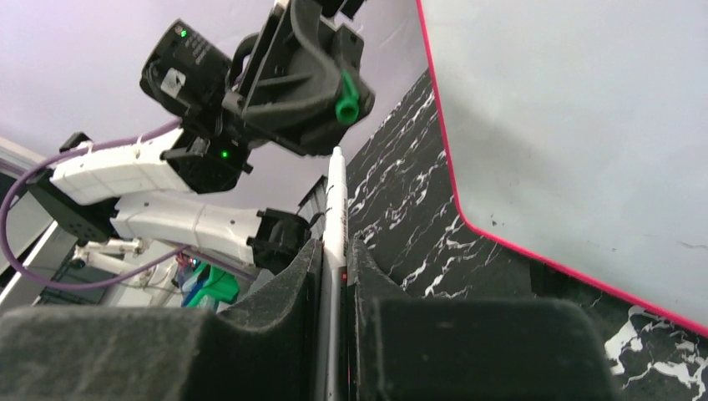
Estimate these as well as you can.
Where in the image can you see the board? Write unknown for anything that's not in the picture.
(584, 125)

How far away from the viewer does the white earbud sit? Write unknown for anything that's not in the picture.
unknown

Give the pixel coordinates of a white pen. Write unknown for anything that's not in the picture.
(334, 196)

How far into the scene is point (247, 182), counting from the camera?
799 millimetres

